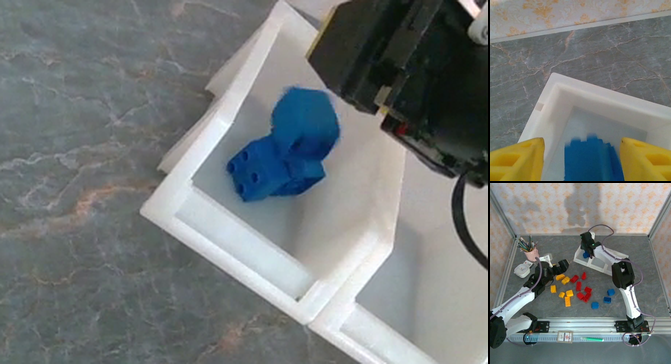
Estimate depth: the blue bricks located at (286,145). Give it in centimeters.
Around 37.7 centimeters.
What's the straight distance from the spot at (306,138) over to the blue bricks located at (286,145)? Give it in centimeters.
roughly 1.4 centimeters
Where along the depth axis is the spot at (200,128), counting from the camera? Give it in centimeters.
31.5 centimeters from the camera.
